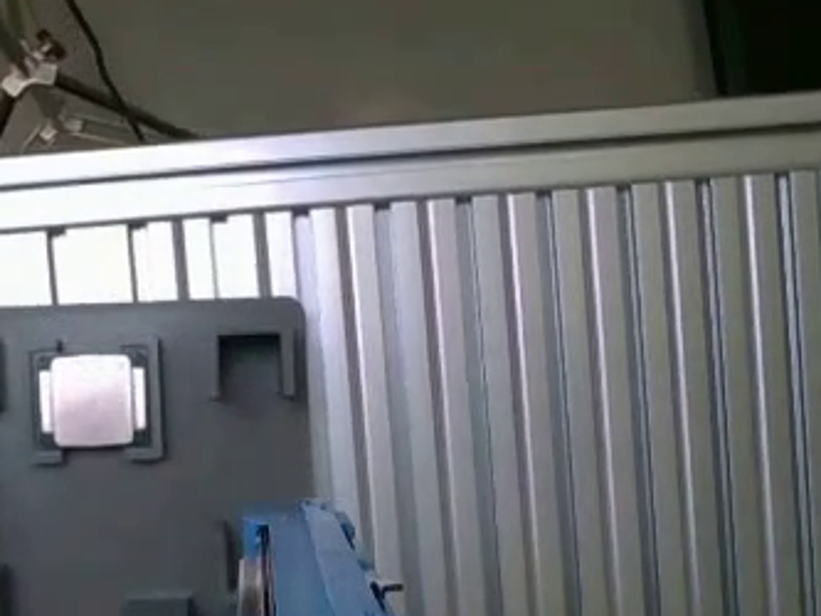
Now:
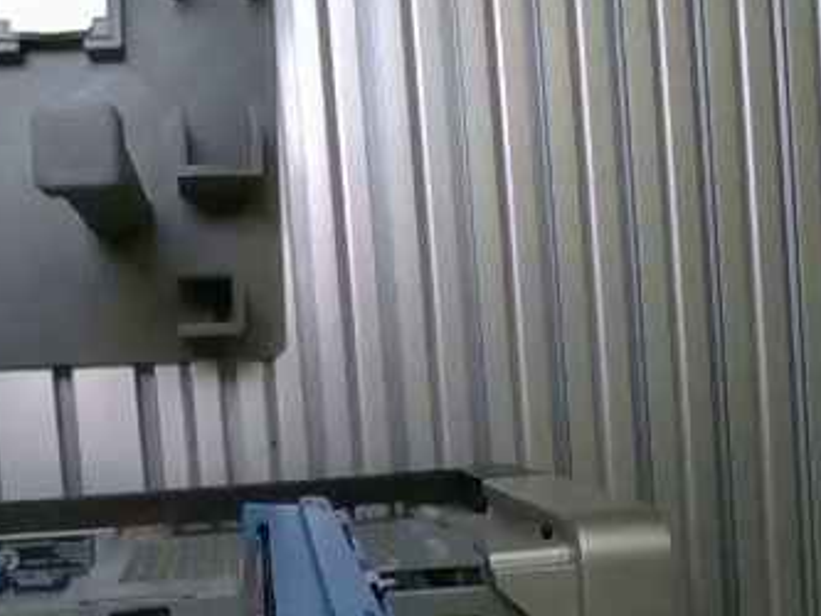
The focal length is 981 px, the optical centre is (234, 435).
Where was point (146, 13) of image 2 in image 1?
[186, 422]
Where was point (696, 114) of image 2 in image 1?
[713, 504]
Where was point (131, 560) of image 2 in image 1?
out of view
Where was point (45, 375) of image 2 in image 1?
out of view
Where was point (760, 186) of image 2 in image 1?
[773, 572]
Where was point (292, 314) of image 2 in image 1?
out of view
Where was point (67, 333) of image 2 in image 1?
out of view
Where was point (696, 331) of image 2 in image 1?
out of view
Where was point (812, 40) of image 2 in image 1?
out of view
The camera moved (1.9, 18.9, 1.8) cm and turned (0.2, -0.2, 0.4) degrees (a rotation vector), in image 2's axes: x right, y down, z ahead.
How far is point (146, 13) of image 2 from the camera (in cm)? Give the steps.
In image 1: (186, 422)
Lens distortion: small
Without the rotation = (186, 422) rotated by (-0.2, 0.2, -0.4) degrees = (189, 426)
Shift in y = 426 - 13 = 413 px
Pixels from centre = 426 - 435 = -9 px
Depth = (focal length · move down - pixels from centre · move ahead) / shift = (981 · 18.9 - (-9) · 1.8) / 413 = (18540.9 - (-16.2)) / 413 = 18557.1 / 413 = 44.9 cm
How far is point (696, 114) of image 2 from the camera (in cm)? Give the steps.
In image 1: (713, 504)
Lens distortion: small
Without the rotation = (713, 504) rotated by (-0.2, 0.2, -0.4) degrees = (718, 504)
Shift in y = 504 - 114 = 390 px
Pixels from centre = 504 - 435 = 69 px
Depth = (focal length · move down - pixels from centre · move ahead) / shift = (981 · 18.9 - 69 · 1.8) / 390 = (18540.9 - 124.2) / 390 = 18416.7 / 390 = 47.2 cm
